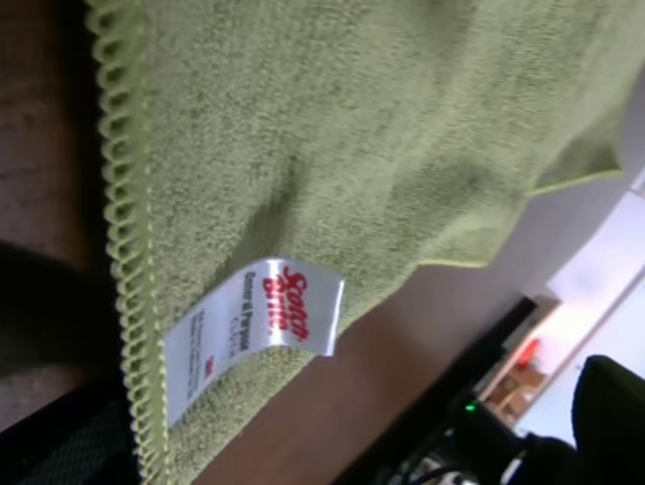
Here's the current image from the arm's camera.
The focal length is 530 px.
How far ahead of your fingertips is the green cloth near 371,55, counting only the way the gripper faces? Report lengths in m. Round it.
Something like 0.03m.
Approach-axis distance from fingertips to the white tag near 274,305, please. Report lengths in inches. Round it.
Looks like 1in.
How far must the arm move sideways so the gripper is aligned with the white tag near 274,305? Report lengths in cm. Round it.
Estimate: 2cm left.
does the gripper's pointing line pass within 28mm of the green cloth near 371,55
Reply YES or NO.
NO
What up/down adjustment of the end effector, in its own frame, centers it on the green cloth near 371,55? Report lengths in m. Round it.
Move 0.05m up.
